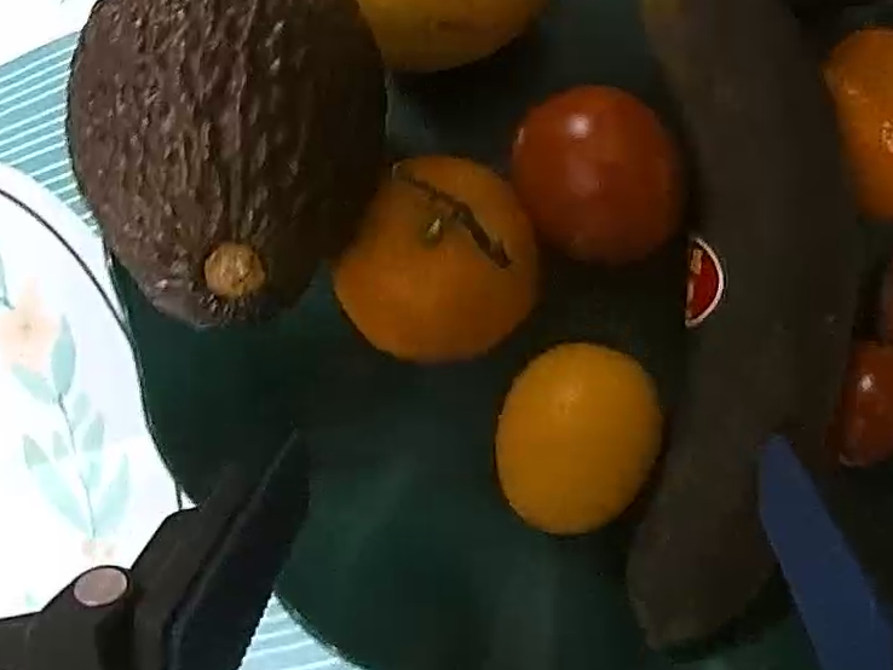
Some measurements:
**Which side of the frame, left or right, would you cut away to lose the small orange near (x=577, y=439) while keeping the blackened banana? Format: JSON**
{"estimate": "left"}

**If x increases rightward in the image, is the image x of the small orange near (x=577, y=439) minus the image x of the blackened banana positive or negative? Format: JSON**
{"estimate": "negative"}

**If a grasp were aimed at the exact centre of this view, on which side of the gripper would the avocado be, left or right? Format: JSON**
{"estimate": "left"}

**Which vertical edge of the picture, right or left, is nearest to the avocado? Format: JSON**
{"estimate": "left"}

